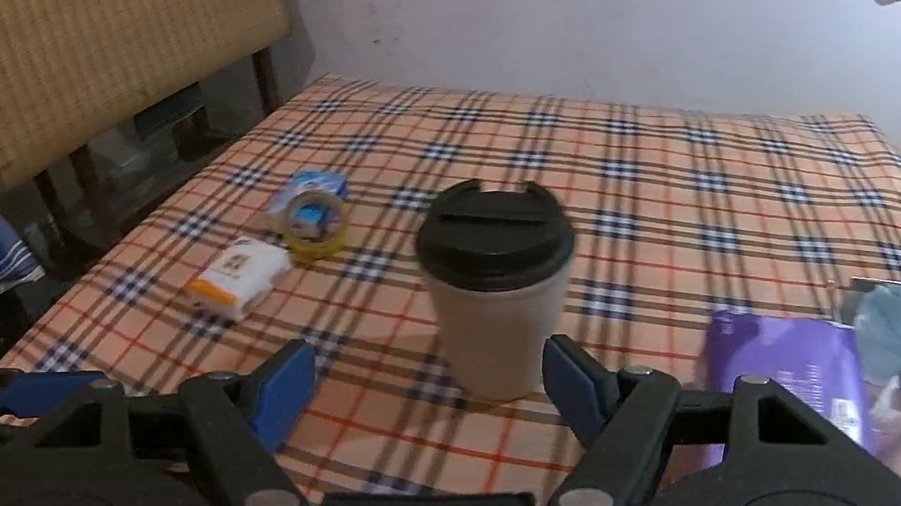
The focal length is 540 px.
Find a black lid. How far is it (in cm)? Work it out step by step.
Location: (483, 242)
Opposite edges: (418, 232), (574, 240)
Size in pixels = √((574 - 418)² + (240 - 232)²) = 156 px
Real size ≈ 7.8 cm
Distance from the camera = focal length · real size / size in pixels = 540 · 7.8 / 156 = 27.0 cm
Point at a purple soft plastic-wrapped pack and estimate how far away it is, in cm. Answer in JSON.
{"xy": [811, 356], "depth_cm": 21.6}
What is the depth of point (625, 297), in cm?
37.3
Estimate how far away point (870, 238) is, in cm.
37.8
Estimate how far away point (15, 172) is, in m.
0.641
